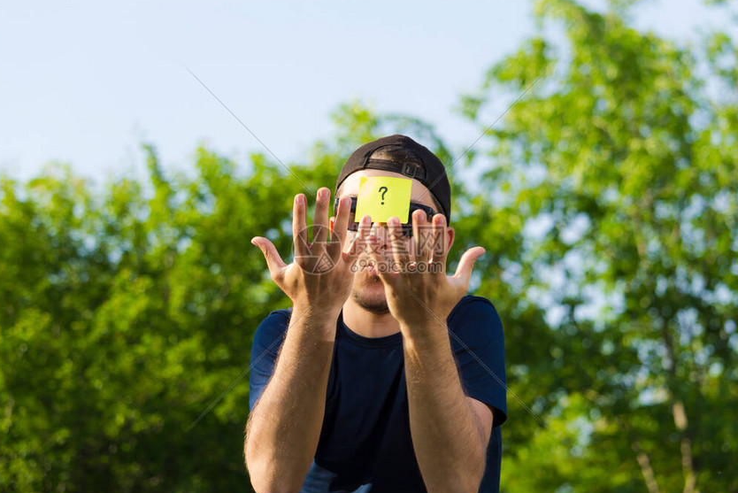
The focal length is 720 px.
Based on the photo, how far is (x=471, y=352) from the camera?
2.85m

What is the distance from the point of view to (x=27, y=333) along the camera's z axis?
46.4 ft

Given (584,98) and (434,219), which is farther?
(584,98)

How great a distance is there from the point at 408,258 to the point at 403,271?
0.04m

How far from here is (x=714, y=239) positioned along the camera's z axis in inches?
715

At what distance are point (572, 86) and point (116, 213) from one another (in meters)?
13.5

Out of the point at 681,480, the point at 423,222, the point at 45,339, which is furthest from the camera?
the point at 681,480

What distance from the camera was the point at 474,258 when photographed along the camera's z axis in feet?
7.74

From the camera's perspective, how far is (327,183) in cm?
1879

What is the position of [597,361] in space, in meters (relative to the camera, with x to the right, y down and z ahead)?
(5.41, 2.72, 17.14)

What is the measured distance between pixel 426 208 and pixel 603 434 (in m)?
17.6

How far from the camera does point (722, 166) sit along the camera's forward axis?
56.5ft

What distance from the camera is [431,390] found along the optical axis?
7.68ft

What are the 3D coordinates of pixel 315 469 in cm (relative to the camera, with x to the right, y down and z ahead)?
(-21, 88, 284)

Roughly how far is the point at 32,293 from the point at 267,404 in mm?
17084

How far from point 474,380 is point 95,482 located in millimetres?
13751

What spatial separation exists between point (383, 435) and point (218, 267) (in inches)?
629

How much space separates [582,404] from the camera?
718 inches

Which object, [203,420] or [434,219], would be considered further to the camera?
[203,420]

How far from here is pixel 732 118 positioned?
57.8ft

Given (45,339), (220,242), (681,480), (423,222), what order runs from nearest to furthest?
(423,222)
(45,339)
(220,242)
(681,480)

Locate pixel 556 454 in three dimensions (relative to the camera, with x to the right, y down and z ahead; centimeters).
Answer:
(643, 715, 2487)
